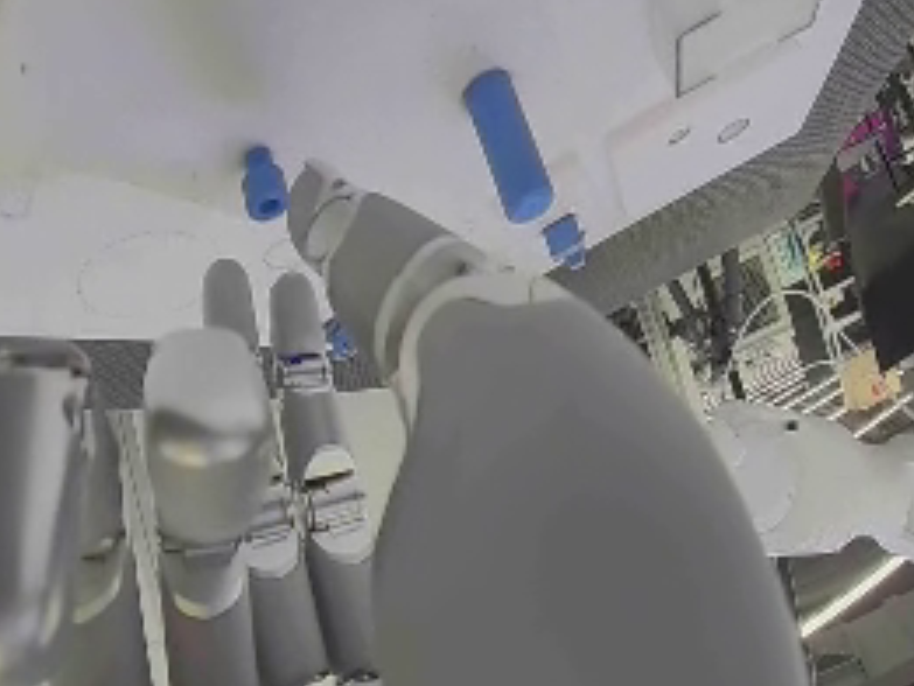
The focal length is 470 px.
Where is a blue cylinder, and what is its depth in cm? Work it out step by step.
Position in the image: (499, 117)
Opposite edges: (482, 76), (535, 217)
Apparent span = sqrt((535 - 482)^2 + (217 - 76)^2) = 151 px
True span ≈ 4.2 cm
Distance from the camera = focal length * true span / apparent span = 470 * 4.2 / 151 = 13.1 cm
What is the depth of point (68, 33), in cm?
8.0
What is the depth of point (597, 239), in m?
0.342
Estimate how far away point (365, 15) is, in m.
0.114
